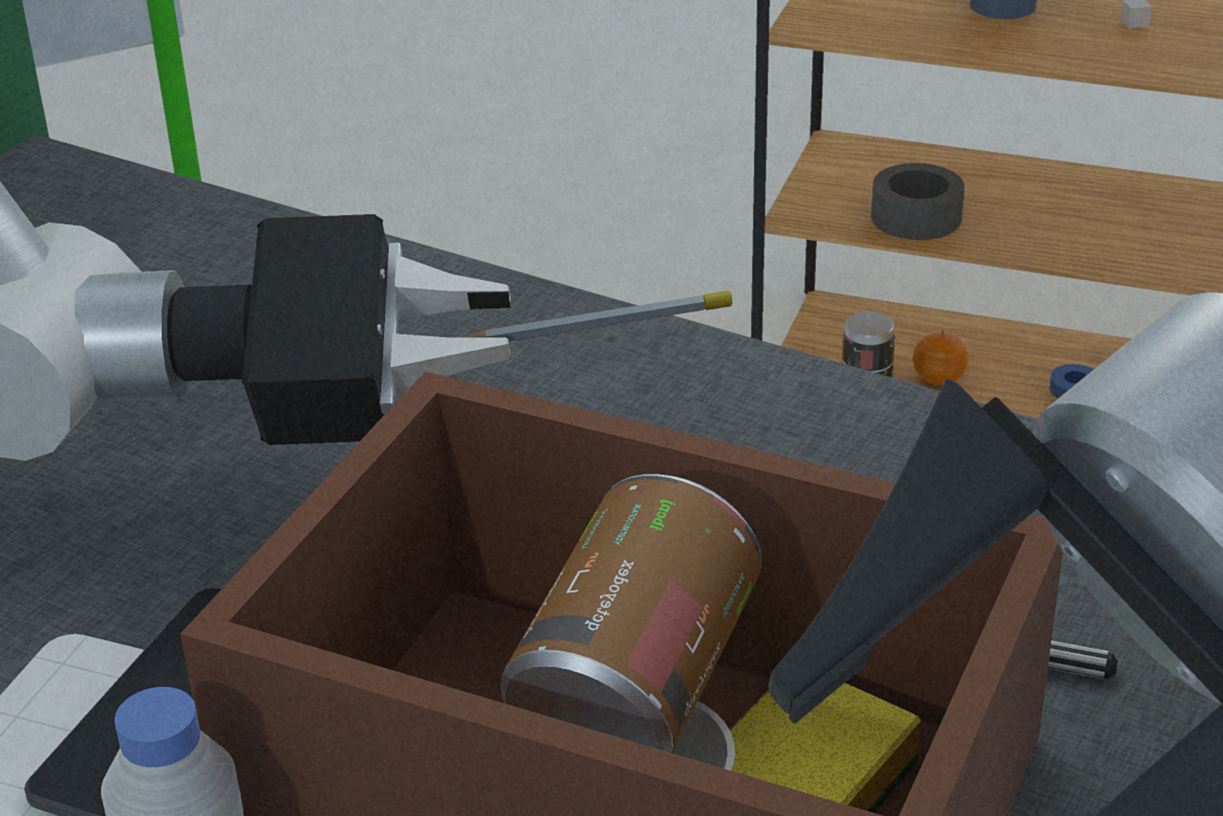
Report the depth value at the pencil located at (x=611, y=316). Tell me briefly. It's roughly 1008 millimeters from the lens.
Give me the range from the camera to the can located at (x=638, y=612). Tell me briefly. The can located at (x=638, y=612) sits about 798 millimeters away.
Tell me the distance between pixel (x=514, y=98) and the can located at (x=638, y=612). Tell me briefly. My estimate is 2780 millimeters.
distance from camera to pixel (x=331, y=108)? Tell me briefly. Around 3491 millimeters.
